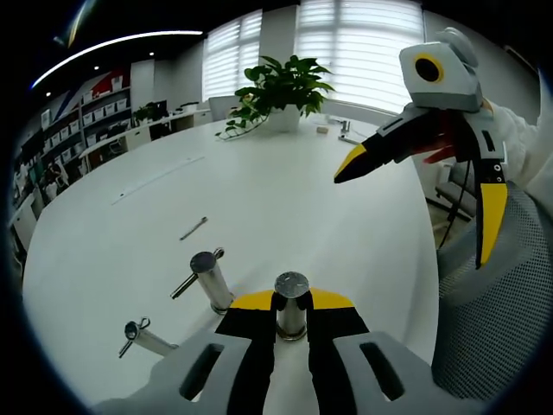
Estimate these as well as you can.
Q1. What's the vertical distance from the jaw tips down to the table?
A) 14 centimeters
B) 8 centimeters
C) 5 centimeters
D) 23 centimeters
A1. C) 5 centimeters

